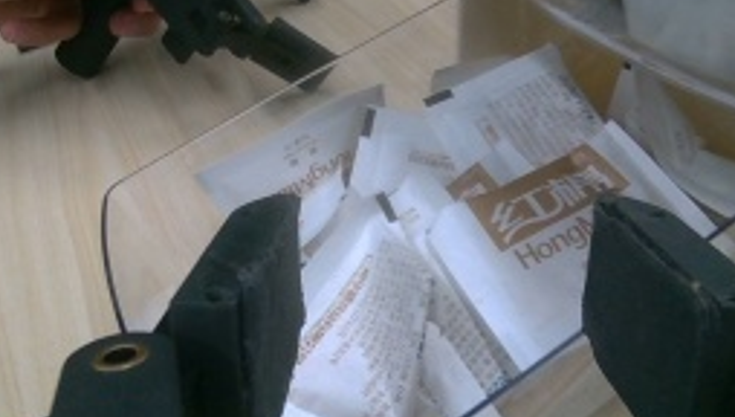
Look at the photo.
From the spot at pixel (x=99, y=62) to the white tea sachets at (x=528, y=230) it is 10.2 inches.
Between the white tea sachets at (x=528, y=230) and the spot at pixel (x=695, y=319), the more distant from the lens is the white tea sachets at (x=528, y=230).
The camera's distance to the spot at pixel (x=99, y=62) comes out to 13.1 inches.
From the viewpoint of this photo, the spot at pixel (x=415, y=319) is 5.7 inches away.
